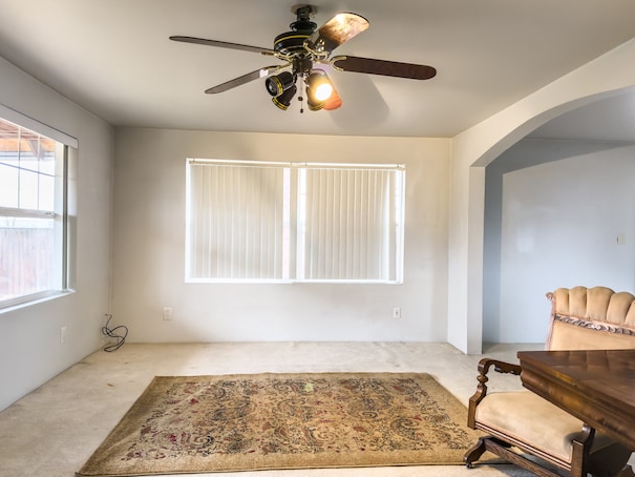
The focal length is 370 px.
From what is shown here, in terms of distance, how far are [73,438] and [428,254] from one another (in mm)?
3683

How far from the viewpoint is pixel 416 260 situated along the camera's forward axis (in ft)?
14.5

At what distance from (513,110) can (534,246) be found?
6.54 feet

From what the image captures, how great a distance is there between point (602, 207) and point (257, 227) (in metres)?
4.14

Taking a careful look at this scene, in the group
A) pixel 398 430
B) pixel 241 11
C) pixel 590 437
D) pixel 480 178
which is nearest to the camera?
pixel 590 437

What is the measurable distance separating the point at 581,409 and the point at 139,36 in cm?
283

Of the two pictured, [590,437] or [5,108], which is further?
[5,108]

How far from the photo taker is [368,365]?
11.9 feet

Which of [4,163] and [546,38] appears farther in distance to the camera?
[4,163]

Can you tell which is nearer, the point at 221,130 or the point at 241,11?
the point at 241,11

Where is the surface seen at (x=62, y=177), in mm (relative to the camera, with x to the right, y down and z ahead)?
(-2298, -553, 3347)

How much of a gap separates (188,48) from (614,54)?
2.55 m

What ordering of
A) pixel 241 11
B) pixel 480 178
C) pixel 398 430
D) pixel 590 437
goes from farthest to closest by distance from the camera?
pixel 480 178 > pixel 398 430 > pixel 241 11 > pixel 590 437

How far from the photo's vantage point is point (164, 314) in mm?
4200

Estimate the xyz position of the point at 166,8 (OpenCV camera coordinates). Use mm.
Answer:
(-760, -1153, 1861)

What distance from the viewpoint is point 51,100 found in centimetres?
304

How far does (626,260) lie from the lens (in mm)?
4504

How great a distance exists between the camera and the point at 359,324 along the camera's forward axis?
436 centimetres

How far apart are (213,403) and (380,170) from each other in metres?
2.98

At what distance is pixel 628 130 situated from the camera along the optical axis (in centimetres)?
402

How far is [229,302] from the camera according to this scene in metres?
4.25

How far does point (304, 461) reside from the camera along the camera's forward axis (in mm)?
2069

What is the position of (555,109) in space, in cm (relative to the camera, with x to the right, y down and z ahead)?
(176, -95, 274)
